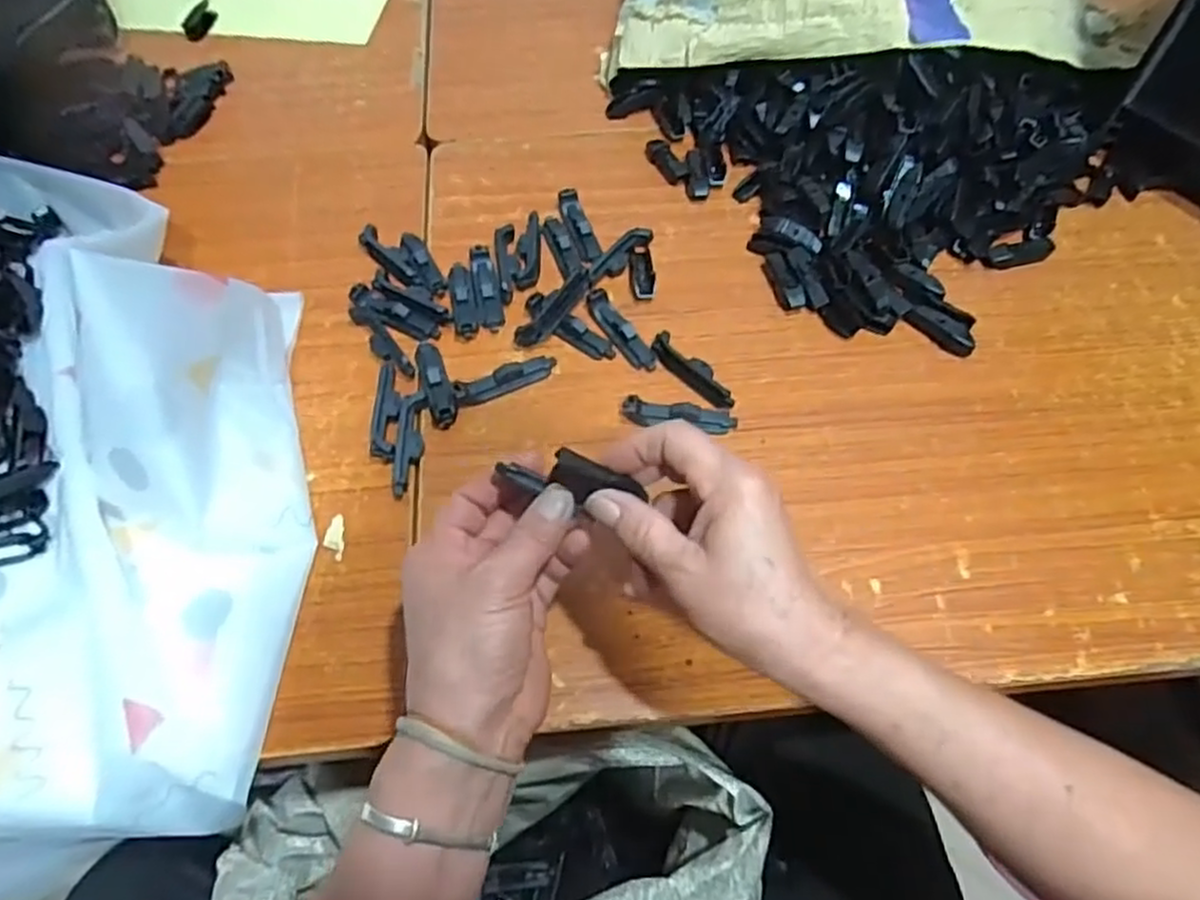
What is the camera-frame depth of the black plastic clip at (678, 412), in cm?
48.9
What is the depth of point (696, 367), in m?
0.504
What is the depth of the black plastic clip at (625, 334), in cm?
52.8
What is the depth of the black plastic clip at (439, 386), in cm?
50.2
